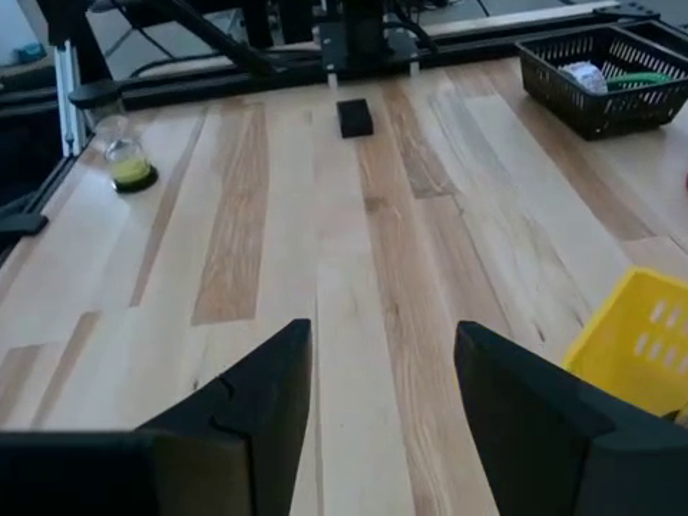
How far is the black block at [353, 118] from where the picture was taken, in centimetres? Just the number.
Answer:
50.2
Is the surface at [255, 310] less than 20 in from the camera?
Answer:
Yes
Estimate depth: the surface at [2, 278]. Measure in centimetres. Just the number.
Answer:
38.5
